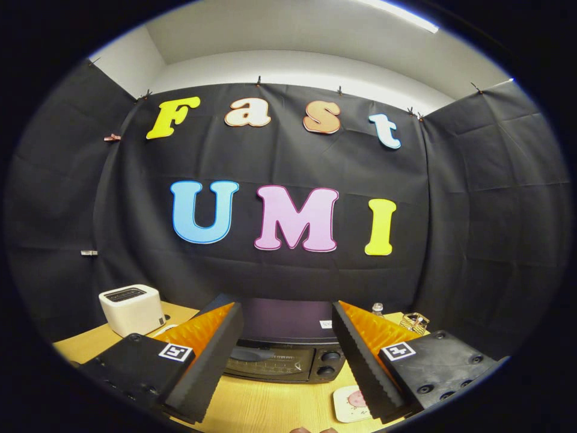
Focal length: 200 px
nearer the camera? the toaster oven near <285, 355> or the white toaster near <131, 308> toaster oven
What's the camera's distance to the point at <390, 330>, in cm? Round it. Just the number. 8
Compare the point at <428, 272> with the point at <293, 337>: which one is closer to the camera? point at <293, 337>
